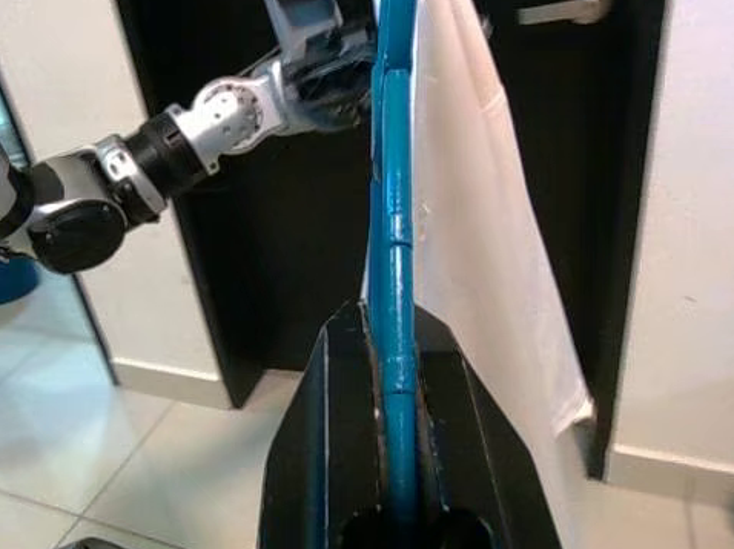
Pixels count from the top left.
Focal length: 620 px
Question: is the spot at pixel (125, 65) behind the spot at pixel (198, 137) depth-wise
Answer: yes

Question: Camera-to-spot at pixel (16, 80) range?
Answer: 106.2 cm

Question: How far away from the viewer does the spot at pixel (470, 457) sit?
Answer: 7.1 cm

Question: distance from camera to the spot at pixel (403, 401)?
Answer: 7.5 cm

Question: distance from camera to the spot at pixel (720, 460)?
Answer: 102.7 cm

Question: What depth does the camera see the spot at pixel (162, 151) at?
Answer: 43.8 cm

